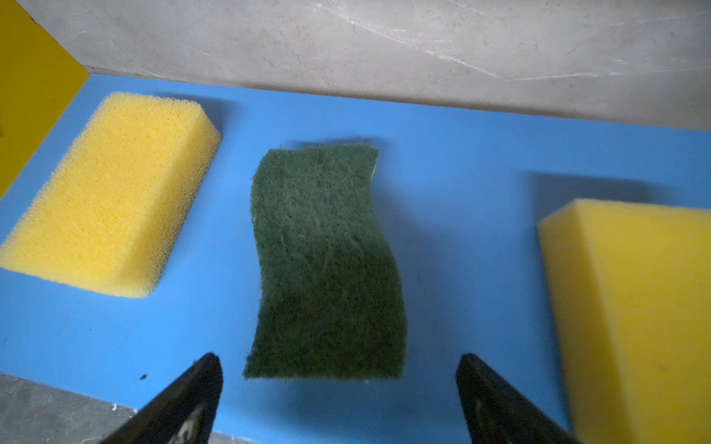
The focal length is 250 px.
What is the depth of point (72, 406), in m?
0.254
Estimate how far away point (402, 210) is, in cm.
15.2
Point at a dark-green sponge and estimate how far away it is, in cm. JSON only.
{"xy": [331, 329], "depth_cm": 11.0}
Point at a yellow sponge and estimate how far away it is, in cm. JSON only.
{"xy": [92, 238], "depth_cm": 12.8}
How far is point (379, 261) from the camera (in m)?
0.119
